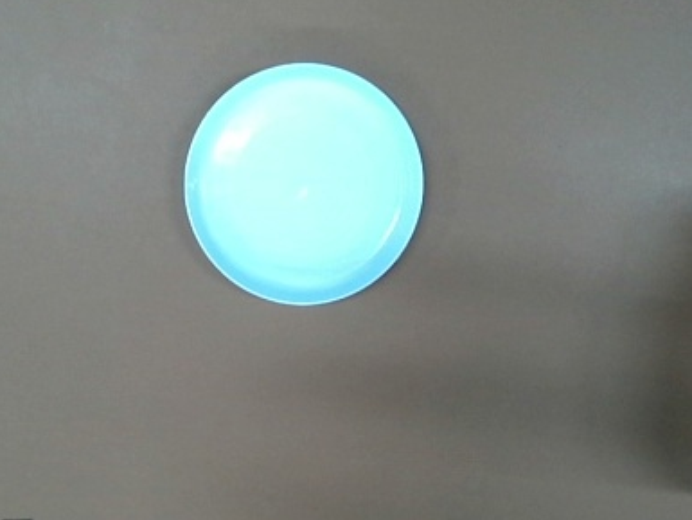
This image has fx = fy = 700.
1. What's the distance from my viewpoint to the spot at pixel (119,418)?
Approx. 57.2 cm.
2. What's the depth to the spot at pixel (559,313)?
Approx. 59.2 cm.
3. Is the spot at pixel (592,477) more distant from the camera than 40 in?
No.
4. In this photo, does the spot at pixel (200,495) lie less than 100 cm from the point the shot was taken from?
Yes.
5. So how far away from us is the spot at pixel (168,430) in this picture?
Approx. 57.7 cm.
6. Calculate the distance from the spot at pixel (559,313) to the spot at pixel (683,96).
Approx. 19.5 cm.
